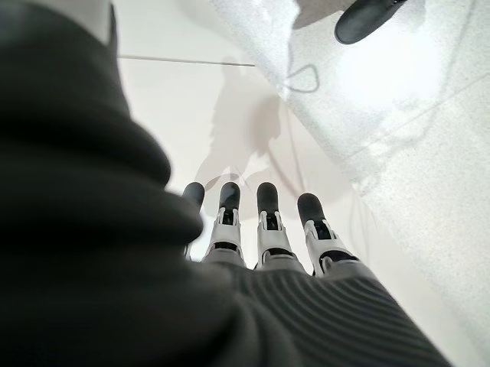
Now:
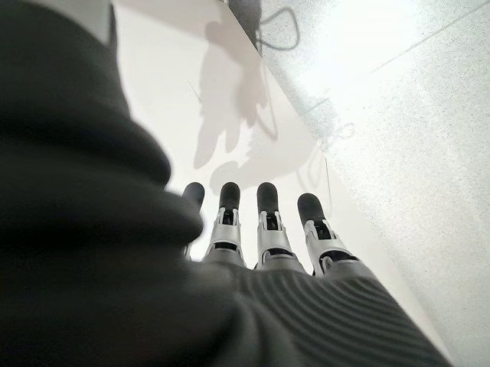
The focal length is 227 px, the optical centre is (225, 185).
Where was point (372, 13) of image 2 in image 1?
[408, 62]
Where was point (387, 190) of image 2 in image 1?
[445, 244]
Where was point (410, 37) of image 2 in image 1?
[453, 83]
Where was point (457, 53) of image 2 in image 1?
out of view
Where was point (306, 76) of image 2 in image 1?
[340, 126]
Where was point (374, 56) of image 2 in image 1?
[415, 103]
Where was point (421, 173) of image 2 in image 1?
[483, 225]
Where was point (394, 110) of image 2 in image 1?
[444, 157]
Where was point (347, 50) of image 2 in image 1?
[384, 98]
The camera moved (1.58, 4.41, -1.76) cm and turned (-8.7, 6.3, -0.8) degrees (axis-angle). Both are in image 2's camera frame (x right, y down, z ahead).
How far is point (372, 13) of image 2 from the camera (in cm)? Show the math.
Match in image 1: (408, 62)
Lens distortion: small
Without the rotation = (408, 62) rotated by (8.7, -6.3, 0.8) degrees = (387, 28)
Parallax in x = 387 − 372 = 15 px
Pixels from centre = 387 − 225 = 162 px
Depth = (focal length × move right − pixels from centre × move ahead) ÷ parallax = (227 × 1.58 − 162 × (-1.76)) ÷ 15 = (358.66 − (-285.12)) ÷ 15 = 643.78 ÷ 15 = 42.9 cm
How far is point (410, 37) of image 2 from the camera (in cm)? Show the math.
Match in image 1: (453, 83)
Lens distortion: too large to triangulate
Estimated depth ≈ 43.6 cm
